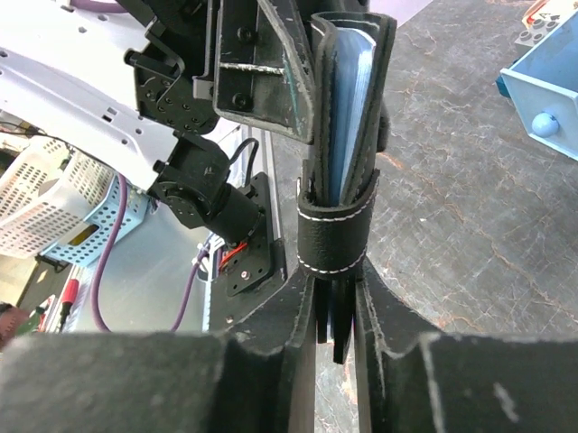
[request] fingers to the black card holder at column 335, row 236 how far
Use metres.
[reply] roughly 0.044 meters
